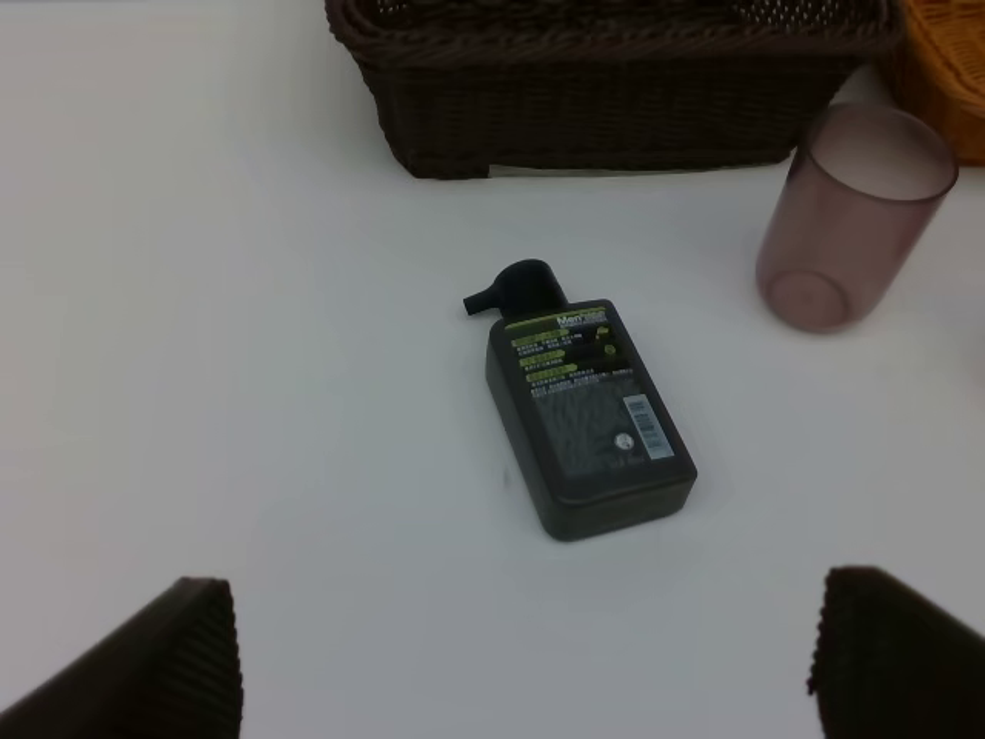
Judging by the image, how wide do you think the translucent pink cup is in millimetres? 65 mm
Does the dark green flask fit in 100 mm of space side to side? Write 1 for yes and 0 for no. 1
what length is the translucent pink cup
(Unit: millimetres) 112 mm
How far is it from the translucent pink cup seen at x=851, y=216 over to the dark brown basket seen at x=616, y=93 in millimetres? 141 mm
